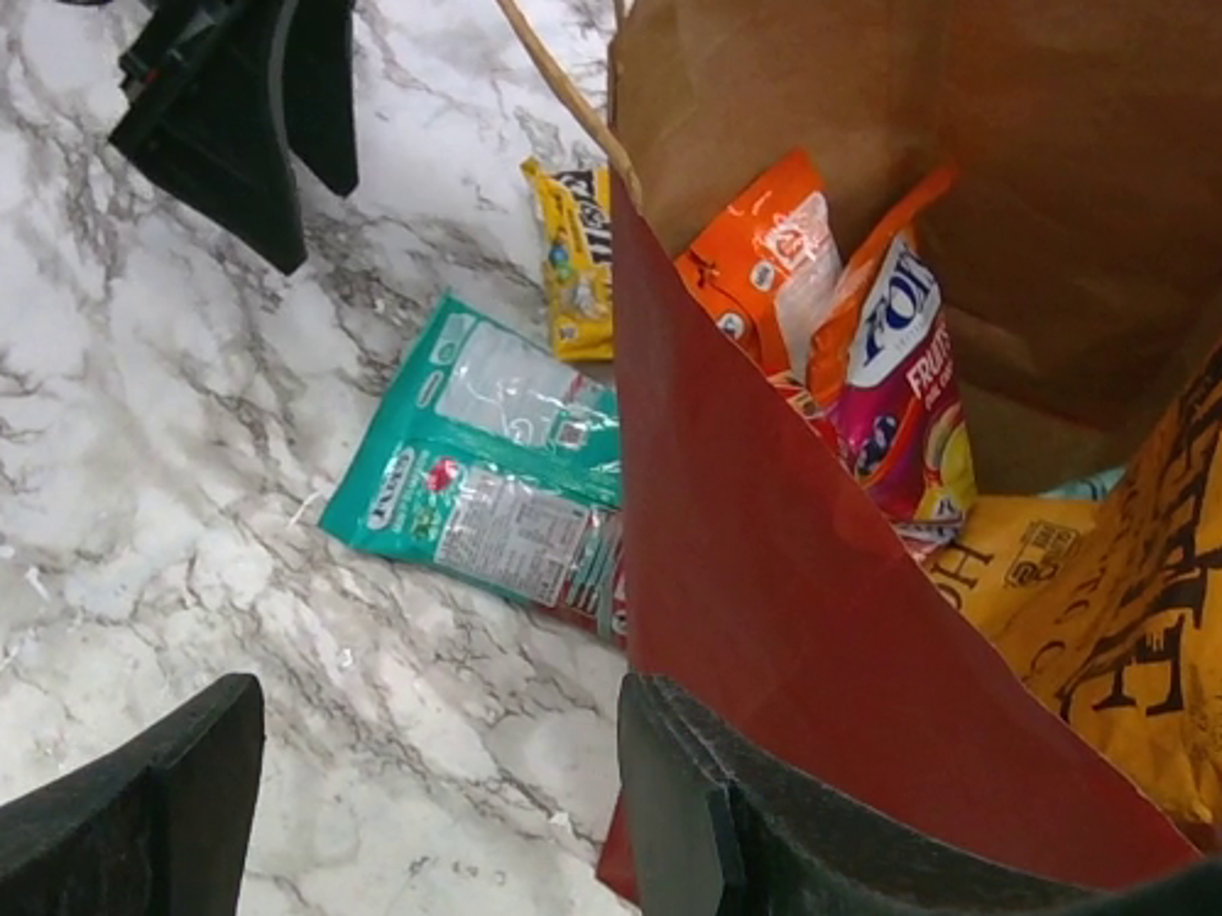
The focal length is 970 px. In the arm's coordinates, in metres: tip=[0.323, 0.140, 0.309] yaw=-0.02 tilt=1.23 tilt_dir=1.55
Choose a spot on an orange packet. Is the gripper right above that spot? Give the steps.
Orange packet: at (760, 268)
Spot straight below the gripper: (457, 845)
Offset right in the picture ≈ 0.118 m
Offset up in the picture ≈ 0.201 m
Picture right, in the arm's axes = (cos(yaw), sin(yaw)) = (cos(-0.02), sin(-0.02)) = (1.000, -0.020)
Picture up, in the arm's axes = (-sin(yaw), cos(yaw)) = (0.020, 1.000)
Move = offset right × picture right + offset up × picture up = 0.118 × (1.000, -0.020) + 0.201 × (0.020, 1.000) = (0.122, 0.199) m
Goal = tip + move = (0.323, 0.140) + (0.122, 0.199) = (0.445, 0.339) m
Distance to move = √(0.122² + 0.199²) = 0.233 m
Lined up (within 0.02 m)? 0.233 ≥ 0.02, so no
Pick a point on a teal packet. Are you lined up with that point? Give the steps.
Teal packet: at (483, 476)
Spot straight below the gripper: (457, 845)
Offset right in the picture ≈ 0.013 m
Offset up in the picture ≈ 0.162 m
Picture right, in the arm's axes = (cos(yaw), sin(yaw)) = (cos(-0.02), sin(-0.02)) = (1.000, -0.020)
Picture up, in the arm's axes = (-sin(yaw), cos(yaw)) = (0.020, 1.000)
Move = offset right × picture right + offset up × picture up = 0.013 × (1.000, -0.020) + 0.162 × (0.020, 1.000) = (0.016, 0.162) m
Goal = tip + move = (0.323, 0.140) + (0.016, 0.162) = (0.339, 0.302) m
Distance to move = √(0.016² + 0.162²) = 0.163 m
Lined up (within 0.02 m)? 0.163 ≥ 0.02, so no
